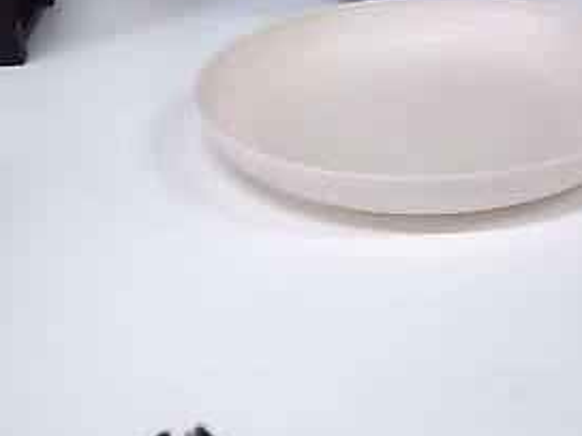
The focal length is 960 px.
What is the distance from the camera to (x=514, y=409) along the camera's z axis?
0.946ft

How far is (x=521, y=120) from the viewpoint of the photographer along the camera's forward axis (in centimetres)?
44.3

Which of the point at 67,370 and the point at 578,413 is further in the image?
the point at 67,370

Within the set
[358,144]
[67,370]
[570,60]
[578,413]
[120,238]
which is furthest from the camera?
[570,60]

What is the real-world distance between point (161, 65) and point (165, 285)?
219 mm

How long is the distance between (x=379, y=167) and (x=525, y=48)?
122mm

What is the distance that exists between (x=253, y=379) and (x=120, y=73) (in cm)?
27.7

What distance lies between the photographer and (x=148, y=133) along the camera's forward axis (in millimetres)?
466

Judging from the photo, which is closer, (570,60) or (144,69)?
(570,60)

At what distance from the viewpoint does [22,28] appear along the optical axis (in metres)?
0.584

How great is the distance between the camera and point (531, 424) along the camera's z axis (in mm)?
283

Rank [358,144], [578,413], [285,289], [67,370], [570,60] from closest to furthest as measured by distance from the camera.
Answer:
[578,413], [67,370], [285,289], [358,144], [570,60]

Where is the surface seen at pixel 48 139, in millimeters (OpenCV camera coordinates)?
(-119, -39, 465)

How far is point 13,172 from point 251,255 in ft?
0.452

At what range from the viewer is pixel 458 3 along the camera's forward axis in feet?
1.691

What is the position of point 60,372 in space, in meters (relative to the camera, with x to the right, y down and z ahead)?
(-0.076, 0.051, 0.310)

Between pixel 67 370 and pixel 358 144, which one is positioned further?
pixel 358 144

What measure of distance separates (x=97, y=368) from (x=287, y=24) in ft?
0.819

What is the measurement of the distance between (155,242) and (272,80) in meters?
0.135

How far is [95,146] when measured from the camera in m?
0.457

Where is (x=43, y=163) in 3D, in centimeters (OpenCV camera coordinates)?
(-11.6, -2.6, 44.4)

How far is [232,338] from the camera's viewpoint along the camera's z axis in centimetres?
32.2

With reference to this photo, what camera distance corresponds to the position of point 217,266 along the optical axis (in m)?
0.361
